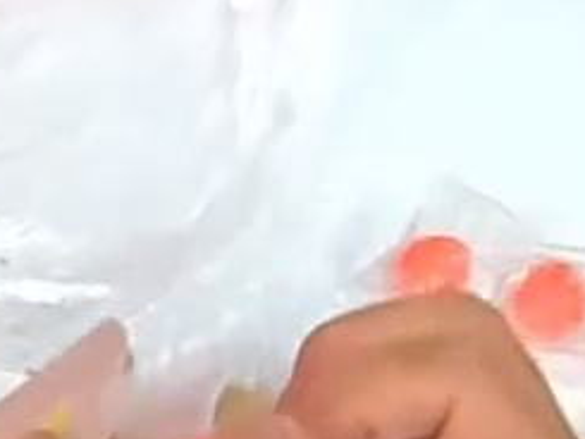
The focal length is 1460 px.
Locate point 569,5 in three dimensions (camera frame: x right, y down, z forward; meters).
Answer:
(0.085, -0.066, 0.474)

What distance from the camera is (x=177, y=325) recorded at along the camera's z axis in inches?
15.86

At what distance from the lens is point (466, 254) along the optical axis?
0.403m

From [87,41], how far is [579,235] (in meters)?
0.156

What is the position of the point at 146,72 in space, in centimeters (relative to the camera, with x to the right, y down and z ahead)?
(-4.3, -4.3, 43.2)

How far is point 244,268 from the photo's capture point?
41.4 cm

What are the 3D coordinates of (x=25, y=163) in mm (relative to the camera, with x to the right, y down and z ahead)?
(-77, -16, 416)

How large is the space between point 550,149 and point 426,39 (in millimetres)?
50

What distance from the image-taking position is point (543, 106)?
0.454 metres

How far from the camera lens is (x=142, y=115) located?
1.397ft

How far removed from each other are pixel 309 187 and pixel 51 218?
0.075 meters

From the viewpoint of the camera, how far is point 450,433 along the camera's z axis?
0.251m

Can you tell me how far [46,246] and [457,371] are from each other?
0.585ft

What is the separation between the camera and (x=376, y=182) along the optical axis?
43.3 cm

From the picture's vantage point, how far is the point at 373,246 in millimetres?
427

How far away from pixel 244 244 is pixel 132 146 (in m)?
0.044

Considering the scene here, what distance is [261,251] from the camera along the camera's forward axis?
41.6 cm
